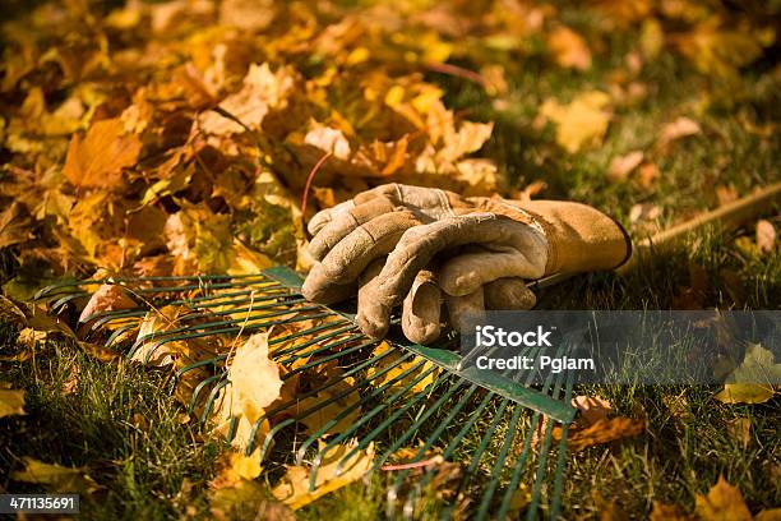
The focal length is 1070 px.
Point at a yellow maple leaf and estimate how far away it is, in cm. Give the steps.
Position in the image: (248, 391)
Opposite edges: (235, 446), (262, 333)
Size in the image = sqrt((262 - 235)**2 + (446 - 333)**2) = 116 px
Actual size ~ 8.3 cm
Depth = focal length * actual size / size in the image = 1070 * 8.3 / 116 = 76.6 cm
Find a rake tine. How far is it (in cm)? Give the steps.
Position in the image: (208, 332)
Opposite edges: (132, 347), (326, 314)
Size in the image = sqrt((326 - 132)**2 + (347 - 314)**2) = 197 px
Actual size ~ 15.1 cm
Depth = focal length * actual size / size in the image = 1070 * 15.1 / 197 = 82.0 cm
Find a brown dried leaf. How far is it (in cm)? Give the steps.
Position in the image: (55, 476)
Opposite edges: (12, 473), (98, 487)
Size in the image = sqrt((98 - 12)**2 + (487 - 473)**2) = 87 px
Actual size ~ 5.9 cm
Depth = focal length * actual size / size in the image = 1070 * 5.9 / 87 = 72.6 cm
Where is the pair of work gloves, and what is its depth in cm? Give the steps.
Position in the image: (448, 253)
Opposite edges: (310, 271), (627, 240)
Size in the image = sqrt((627 - 310)**2 + (271 - 240)**2) = 319 px
Actual size ~ 24.3 cm
Depth = focal length * actual size / size in the image = 1070 * 24.3 / 319 = 81.5 cm
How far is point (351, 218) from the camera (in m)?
0.811
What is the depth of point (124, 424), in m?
0.775
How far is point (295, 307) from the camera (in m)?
0.866
